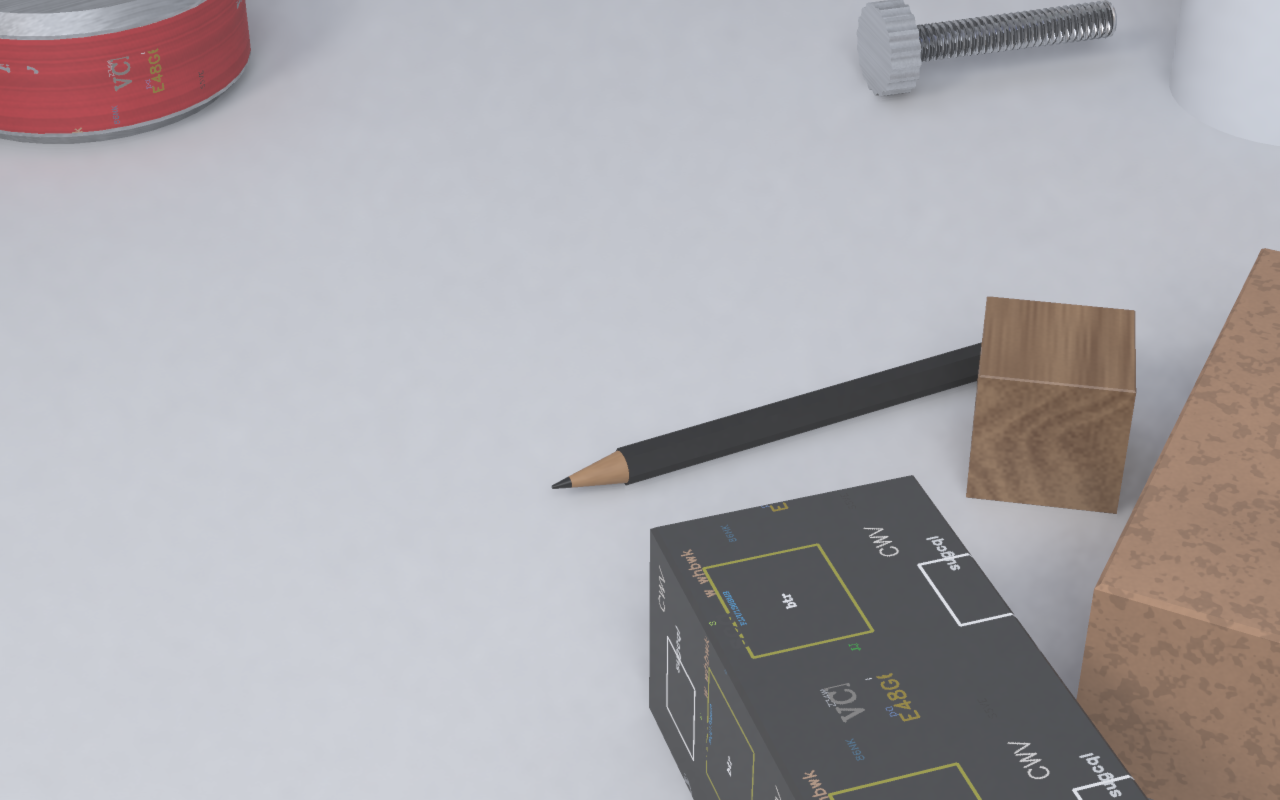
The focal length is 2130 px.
**what depth is the bolt seen at [909, 44] at
I need it in centimetres. Round it. Don't use digits.**
Fifty-four centimetres.

**Distance of the block seen at [1053, 404] from the lens, in centimetres? Round it. Don't use digits.**
Thirty-nine centimetres.

**What depth does the camera see the pencil seen at [780, 420] at, in centimetres? Round it. Don't use digits.**
Forty-two centimetres.

**I want to know how far point [639, 318] is from the camera. I need it in centimetres. Round it. Don't use digits.**
Forty-six centimetres.

